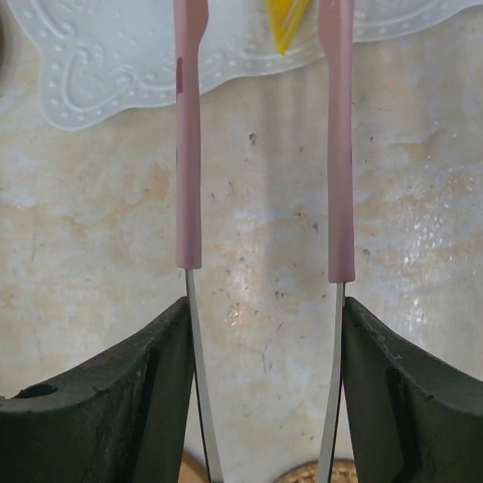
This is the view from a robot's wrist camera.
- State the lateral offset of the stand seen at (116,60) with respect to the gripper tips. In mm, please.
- Left by 80 mm.
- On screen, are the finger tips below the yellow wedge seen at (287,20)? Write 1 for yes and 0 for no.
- 1.
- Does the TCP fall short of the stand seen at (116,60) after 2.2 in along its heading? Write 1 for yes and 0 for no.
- 1
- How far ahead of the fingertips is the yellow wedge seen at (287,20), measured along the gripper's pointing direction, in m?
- 0.121 m.
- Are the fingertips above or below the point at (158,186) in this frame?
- Below.
